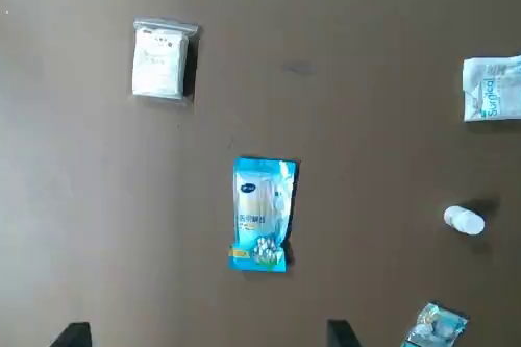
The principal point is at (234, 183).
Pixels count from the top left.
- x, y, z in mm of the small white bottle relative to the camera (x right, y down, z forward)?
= (324, 51, 580)
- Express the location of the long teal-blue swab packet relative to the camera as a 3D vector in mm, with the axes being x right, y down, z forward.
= (46, 4, 616)
